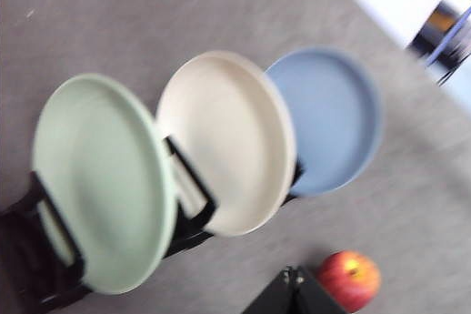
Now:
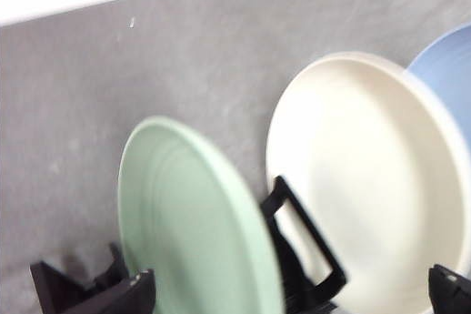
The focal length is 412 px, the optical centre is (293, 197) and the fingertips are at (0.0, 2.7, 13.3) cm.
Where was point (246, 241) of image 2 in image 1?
[155, 147]
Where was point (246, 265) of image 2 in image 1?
[153, 166]
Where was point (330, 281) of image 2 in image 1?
[205, 209]
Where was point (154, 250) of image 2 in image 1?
[65, 181]
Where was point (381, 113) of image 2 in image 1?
[240, 94]
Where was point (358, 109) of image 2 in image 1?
[226, 92]
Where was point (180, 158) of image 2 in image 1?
[100, 105]
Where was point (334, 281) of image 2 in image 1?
[208, 208]
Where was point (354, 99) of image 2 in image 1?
[223, 85]
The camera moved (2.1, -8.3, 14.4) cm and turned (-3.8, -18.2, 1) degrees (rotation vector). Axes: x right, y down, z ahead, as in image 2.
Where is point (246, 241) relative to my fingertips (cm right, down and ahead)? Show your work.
Same point in image 1: (155, 147)
Lens distortion: small
Without the rotation = (155, 147) rotated by (3.8, 18.2, -1) degrees = (289, 123)
Disparity in y = 123 − 241 = -118 px
Pixels from centre = 123 − 197 = -74 px
Depth = (focal length × move down − pixels from centre × move ahead) / disparity = (412 × (-8.3) − (-74) × 14.4) / (-118) = (-3419.6 − (-1065.6)) / (-118) = -2354 / (-118) = 19.9 cm
Right of the camera = (x − centre x) × depth / focal length = (246 − 293) × 19.9 / 412 = -2.3 cm
Down from the camera = (y − centre y) × depth / focal length = (241 − 197) × 19.9 / 412 = 2.1 cm
From the fingertips = (right, down, depth) − fingertips = (-2.3, 2.1, 19.9) − (0.0, 2.7, 13.3) = (-2.3, -0.6, 6.6) cm
Between the fingers? no
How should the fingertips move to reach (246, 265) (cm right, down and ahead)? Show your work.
Same point in image 1: (153, 166)
Lens distortion: small
Without the rotation = (153, 166) rotated by (3.8, 18.2, -1) degrees = (288, 142)
Disparity in y = 142 − 265 = -123 px
Pixels from centre = 142 − 197 = -55 px
Depth = (focal length × move down − pixels from centre × move ahead) / disparity = (412 × (-8.3) − (-55) × 14.4) / (-123) = (-3419.6 − (-792)) / (-123) = -2627.6 / (-123) = 21.4 cm
Right of the camera = (x − centre x) × depth / focal length = (246 − 293) × 21.4 / 412 = -2.4 cm
Down from the camera = (y − centre y) × depth / focal length = (265 − 197) × 21.4 / 412 = 3.5 cm
From the fingertips = (right, down, depth) − fingertips = (-2.4, 3.5, 21.4) − (0.0, 2.7, 13.3) = (-2.4, 0.8, 8.1) cm
Between the fingers? no
